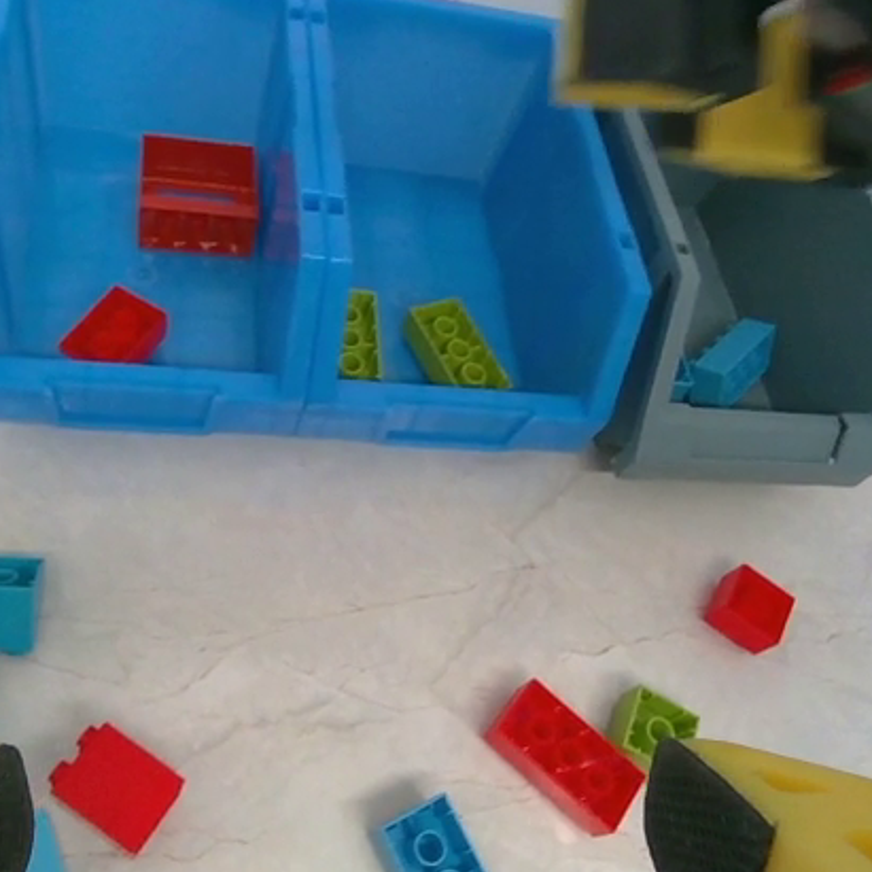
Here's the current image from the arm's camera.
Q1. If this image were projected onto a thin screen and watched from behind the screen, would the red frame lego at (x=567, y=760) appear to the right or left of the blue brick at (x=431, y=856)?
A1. left

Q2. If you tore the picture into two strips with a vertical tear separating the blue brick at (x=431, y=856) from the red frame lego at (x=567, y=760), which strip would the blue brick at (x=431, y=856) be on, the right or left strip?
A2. left

